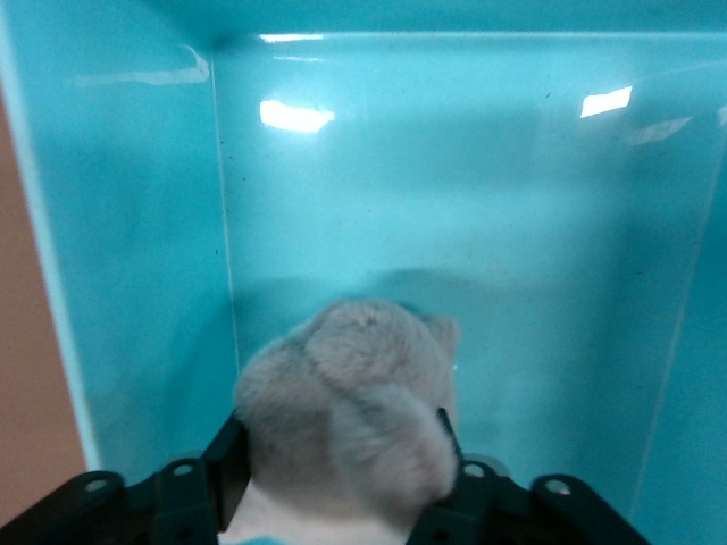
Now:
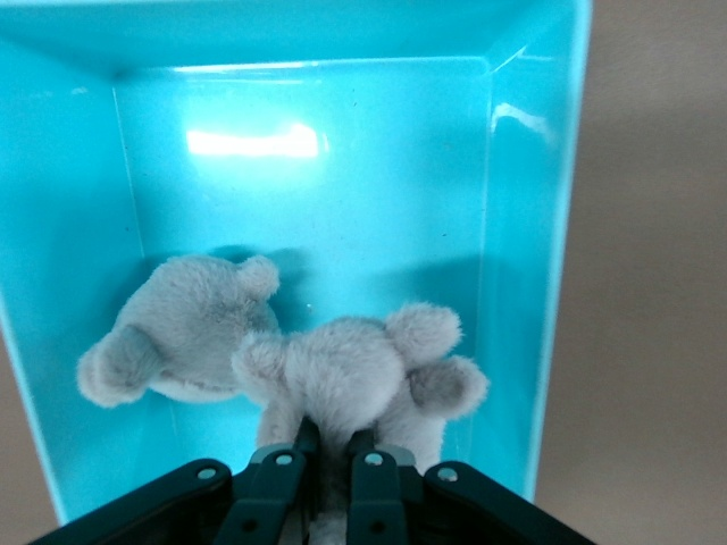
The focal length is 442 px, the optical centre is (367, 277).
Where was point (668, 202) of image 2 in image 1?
out of view
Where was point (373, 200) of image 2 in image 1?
[552, 225]
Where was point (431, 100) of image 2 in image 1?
[652, 94]
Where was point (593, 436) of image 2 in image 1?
out of view
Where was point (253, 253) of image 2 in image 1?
[382, 289]
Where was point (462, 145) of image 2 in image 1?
[684, 157]
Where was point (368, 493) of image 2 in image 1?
on the gripper
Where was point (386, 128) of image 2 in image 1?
[585, 130]
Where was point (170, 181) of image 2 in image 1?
[279, 190]
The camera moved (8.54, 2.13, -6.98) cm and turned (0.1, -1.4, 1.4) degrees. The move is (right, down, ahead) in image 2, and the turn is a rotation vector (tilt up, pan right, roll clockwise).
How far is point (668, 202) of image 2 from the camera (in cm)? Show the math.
Match in image 1: out of view, so can't triangulate
Depth ≈ 25.9 cm
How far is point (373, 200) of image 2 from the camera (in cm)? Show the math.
Match in image 1: (552, 225)
Lens distortion: small
Corrected for the turn = (552, 225) rotated by (-0.1, 1.4, -1.4) degrees = (563, 221)
Parallax in x = 563 - 373 = 190 px
Pixels from centre = 563 - 367 = 196 px
Depth = (focal length * move right - pixels from centre * move ahead) / parallax = (442 * 8.54 - 196 * (-6.98)) / 190 = (3774.68 - (-1368.08)) / 190 = 5142.76 / 190 = 27.1 cm
